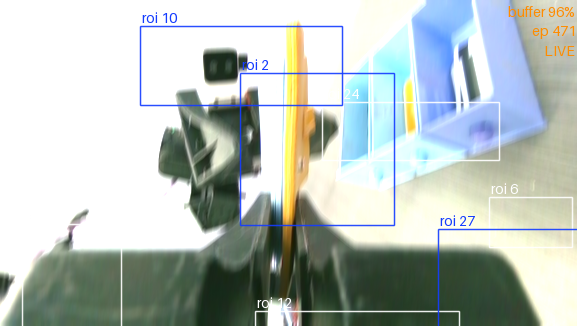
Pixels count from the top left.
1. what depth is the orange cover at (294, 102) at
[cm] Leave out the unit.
10.1
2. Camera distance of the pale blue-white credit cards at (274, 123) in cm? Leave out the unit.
10.7
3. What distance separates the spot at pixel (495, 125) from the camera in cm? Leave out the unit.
26.1
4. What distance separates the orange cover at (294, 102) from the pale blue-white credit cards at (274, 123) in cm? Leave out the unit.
1.1
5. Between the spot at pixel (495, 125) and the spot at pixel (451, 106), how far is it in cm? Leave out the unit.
7.0
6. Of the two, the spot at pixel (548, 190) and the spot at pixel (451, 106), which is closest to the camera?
spot at pixel (548, 190)
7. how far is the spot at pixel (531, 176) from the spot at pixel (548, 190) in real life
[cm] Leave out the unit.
1.8
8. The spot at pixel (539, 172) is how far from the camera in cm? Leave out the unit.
25.0
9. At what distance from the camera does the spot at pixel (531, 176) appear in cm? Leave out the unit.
25.5
